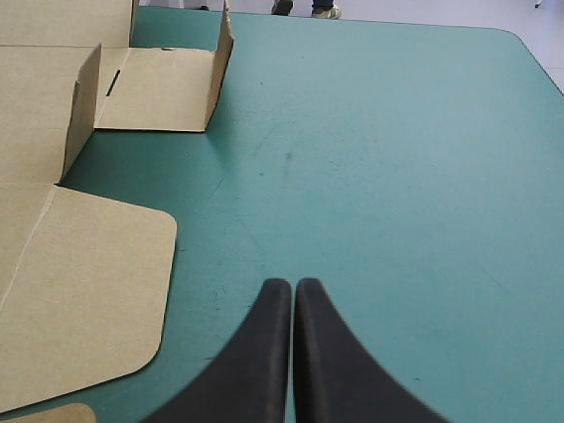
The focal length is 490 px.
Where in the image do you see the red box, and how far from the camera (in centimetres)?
I can't tell, because I don't see any red box.
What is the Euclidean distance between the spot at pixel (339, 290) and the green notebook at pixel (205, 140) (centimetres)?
I can't answer that: there isn't a green notebook in the photo.
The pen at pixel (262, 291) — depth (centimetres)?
I don't see the pen anywhere in the frame.
